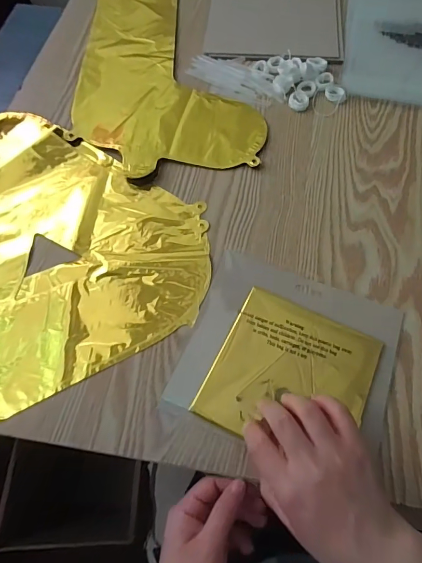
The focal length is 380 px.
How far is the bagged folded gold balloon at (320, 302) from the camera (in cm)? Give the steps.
Edge pixels: (189, 339), (386, 409)
Actual size ≈ 19.9 cm
Size in pixels = sqrt((386 - 189)^2 + (409 - 339)^2) = 209 px
Distance = focal length * actual size / size in pixels = 380 * 19.9 / 209 = 36.2 cm
